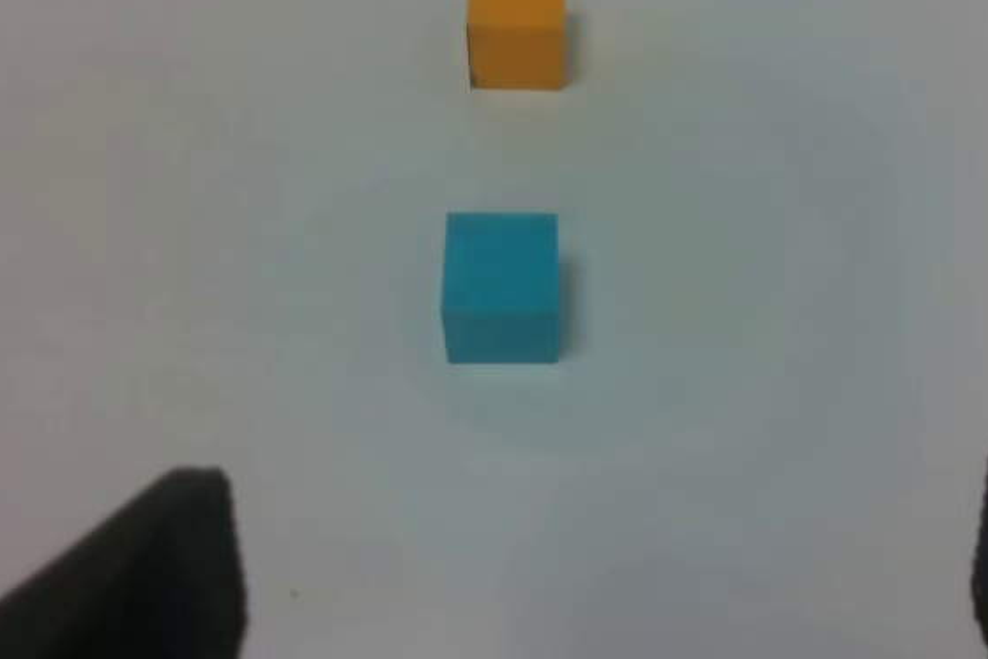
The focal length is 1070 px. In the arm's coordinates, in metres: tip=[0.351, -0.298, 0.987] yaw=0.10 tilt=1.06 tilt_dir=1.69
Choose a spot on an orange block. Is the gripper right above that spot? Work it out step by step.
Orange block: pixel (516, 20)
Going straight down, the gripper lands: below the picture
Offset right in the picture ≈ -0.016 m
Offset up in the picture ≈ 0.300 m
Picture right, in the arm's axes = (cos(yaw), sin(yaw)) = (cos(0.10), sin(0.10)) = (0.995, 0.100)
Picture up, in the arm's axes = (-sin(yaw), cos(yaw)) = (-0.100, 0.995)
Move = offset right × picture right + offset up × picture up = -0.016 × (0.995, 0.100) + 0.300 × (-0.100, 0.995) = (-0.046, 0.297) m
Goal = tip + move = (0.351, -0.298) + (-0.046, 0.297) = (0.305, -0.001) m
Length of the move = √((-0.046)² + 0.297²) = 0.301 m
Lined up (within 0.02 m)? 0.301 ≥ 0.02, so no
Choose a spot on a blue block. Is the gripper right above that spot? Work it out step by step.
Blue block: pixel (499, 287)
Going straight down, the gripper lands: below the picture
Offset right in the picture ≈ -0.021 m
Offset up in the picture ≈ 0.166 m
Picture right, in the arm's axes = (cos(yaw), sin(yaw)) = (cos(0.10), sin(0.10)) = (0.995, 0.100)
Picture up, in the arm's axes = (-sin(yaw), cos(yaw)) = (-0.100, 0.995)
Move = offset right × picture right + offset up × picture up = -0.021 × (0.995, 0.100) + 0.166 × (-0.100, 0.995) = (-0.037, 0.163) m
Goal = tip + move = (0.351, -0.298) + (-0.037, 0.163) = (0.314, -0.135) m
Length of the move = √((-0.037)² + 0.163²) = 0.167 m
Lined up (within 0.02 m)? 0.167 ≥ 0.02, so no
